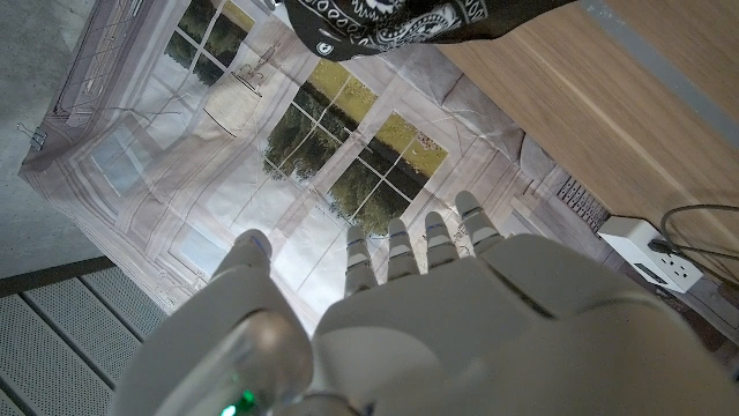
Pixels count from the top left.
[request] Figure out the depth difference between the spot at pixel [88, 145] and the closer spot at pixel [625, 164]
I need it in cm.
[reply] 26
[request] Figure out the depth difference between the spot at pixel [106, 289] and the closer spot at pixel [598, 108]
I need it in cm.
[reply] 89
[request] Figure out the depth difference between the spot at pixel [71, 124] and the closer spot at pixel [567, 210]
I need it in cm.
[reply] 15
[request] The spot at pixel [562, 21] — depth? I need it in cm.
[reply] 31
